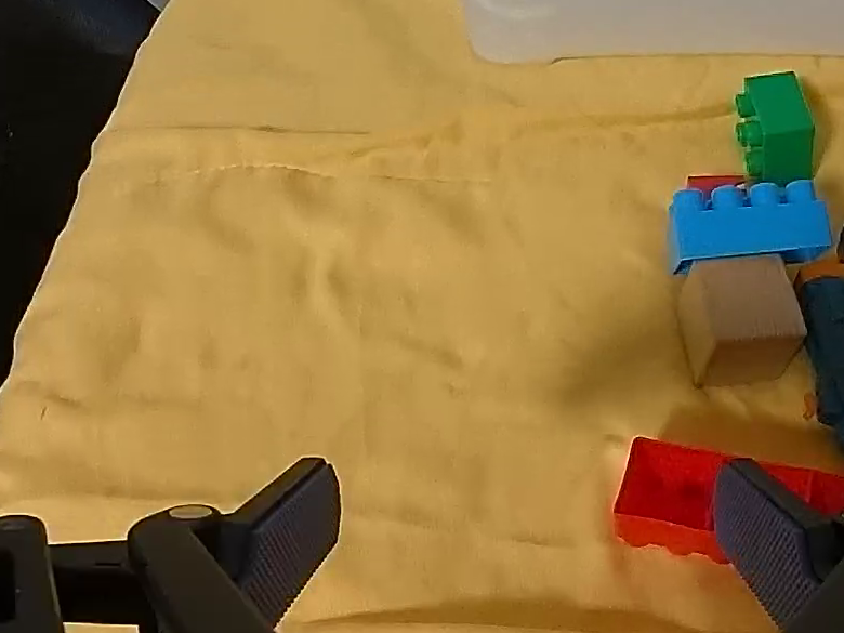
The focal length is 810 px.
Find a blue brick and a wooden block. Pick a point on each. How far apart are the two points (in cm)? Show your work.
Blue brick: at (769, 218), depth ≈ 23.9 cm
Wooden block: at (739, 315), depth ≈ 22.9 cm
Difference across the image ≈ 3.2 cm
Depth difference = 23.9 − 22.9 = 1.0 cm
Straight-line distance = √(difference across the image² + depth difference²) = √(3.2² + 1.0²) = 3.4 cm
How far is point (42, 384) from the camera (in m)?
0.265
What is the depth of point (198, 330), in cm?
27.6
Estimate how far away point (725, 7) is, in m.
0.312
